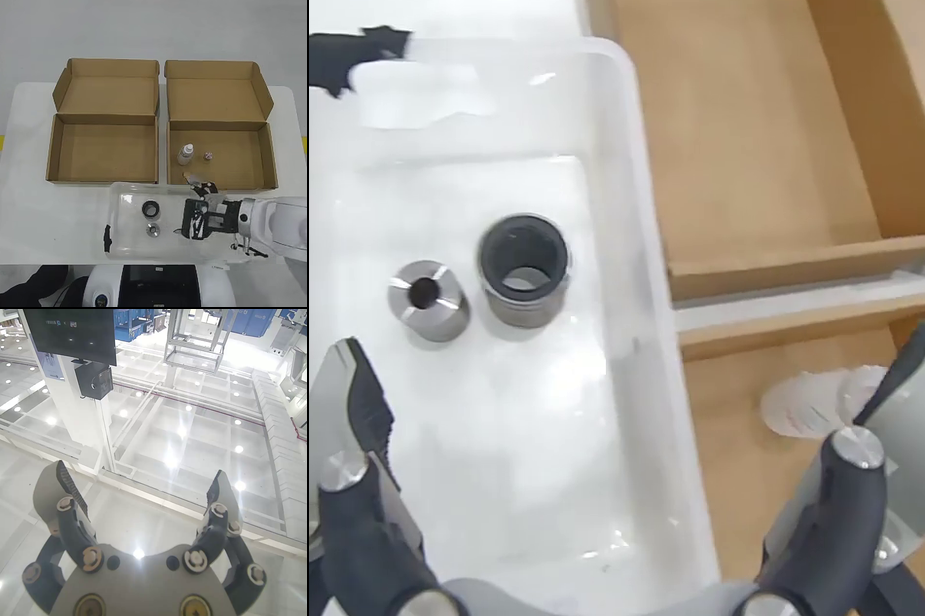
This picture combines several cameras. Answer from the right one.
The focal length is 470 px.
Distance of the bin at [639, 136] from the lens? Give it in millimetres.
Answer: approximately 240 millimeters
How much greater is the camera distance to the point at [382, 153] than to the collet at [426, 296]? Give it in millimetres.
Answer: approximately 49 millimeters
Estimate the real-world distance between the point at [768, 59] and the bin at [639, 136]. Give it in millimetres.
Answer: approximately 215 millimeters
